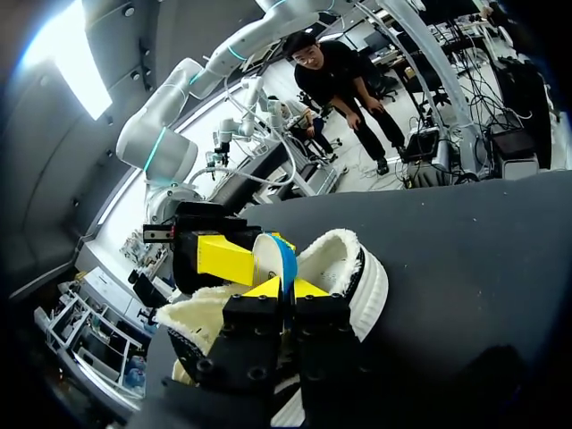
> Estimate depth: the shoe at <349, 268>. Round it. Tell me briefly.
The shoe at <349, 268> sits about 11 cm away.
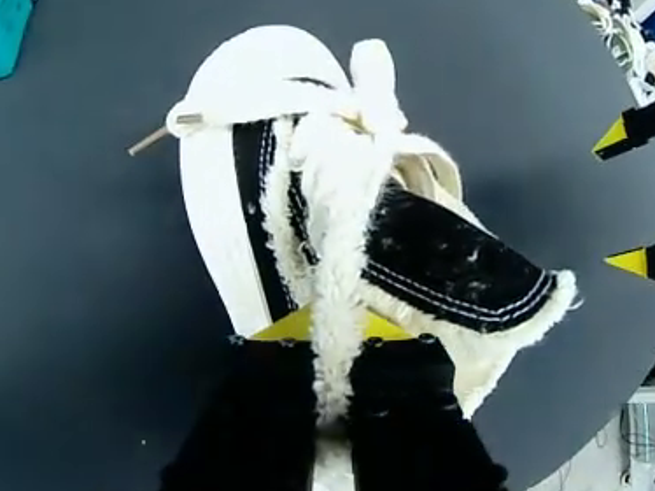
> Estimate depth: point <478, 99>. Round it. Tell me briefly.
Point <478, 99> sits about 32 cm away.
